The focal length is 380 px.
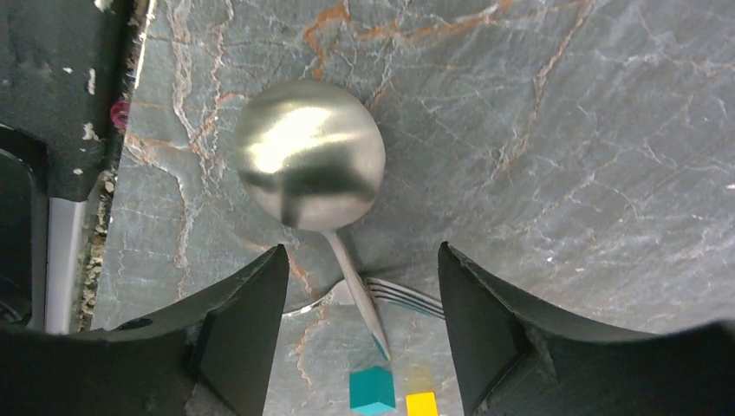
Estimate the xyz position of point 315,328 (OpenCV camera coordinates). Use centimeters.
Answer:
(-3.0, 7.2, 22.8)

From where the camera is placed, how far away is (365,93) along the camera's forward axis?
11.7 cm

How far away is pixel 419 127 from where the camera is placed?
128mm

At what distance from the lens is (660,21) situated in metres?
0.107

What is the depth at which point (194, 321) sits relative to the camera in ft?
0.245

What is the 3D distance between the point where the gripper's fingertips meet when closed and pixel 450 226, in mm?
44

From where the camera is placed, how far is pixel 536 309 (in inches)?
3.25

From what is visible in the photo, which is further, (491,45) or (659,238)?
(659,238)

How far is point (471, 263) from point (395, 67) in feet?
0.213

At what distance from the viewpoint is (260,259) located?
0.125 metres

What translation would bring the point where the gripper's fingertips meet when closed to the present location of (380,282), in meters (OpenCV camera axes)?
(0.009, 0.021, 0.045)

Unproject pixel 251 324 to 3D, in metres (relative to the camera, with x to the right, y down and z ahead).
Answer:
(-0.031, 0.031, 0.100)

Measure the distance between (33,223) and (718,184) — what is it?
277mm

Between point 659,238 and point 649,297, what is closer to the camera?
point 659,238

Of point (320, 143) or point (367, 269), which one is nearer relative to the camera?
point (320, 143)

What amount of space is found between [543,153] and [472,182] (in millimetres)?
28

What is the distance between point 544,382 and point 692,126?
132mm

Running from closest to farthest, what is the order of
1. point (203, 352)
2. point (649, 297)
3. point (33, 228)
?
point (203, 352), point (33, 228), point (649, 297)

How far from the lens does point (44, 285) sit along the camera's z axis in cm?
17.5

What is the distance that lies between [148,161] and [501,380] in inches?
5.00

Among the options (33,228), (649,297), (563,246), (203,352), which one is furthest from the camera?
(649,297)

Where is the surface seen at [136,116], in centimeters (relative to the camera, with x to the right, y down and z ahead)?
(-7.2, -2.9, 11.6)

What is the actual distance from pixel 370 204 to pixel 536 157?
2.63 inches

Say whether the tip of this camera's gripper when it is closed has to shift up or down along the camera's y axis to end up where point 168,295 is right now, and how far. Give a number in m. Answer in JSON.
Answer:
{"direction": "down", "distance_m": 0.027}

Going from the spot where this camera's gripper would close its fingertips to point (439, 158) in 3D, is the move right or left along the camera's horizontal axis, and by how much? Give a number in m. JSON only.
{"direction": "right", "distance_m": 0.029}

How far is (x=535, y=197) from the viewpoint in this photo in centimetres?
15.7

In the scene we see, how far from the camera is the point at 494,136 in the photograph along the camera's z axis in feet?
0.435
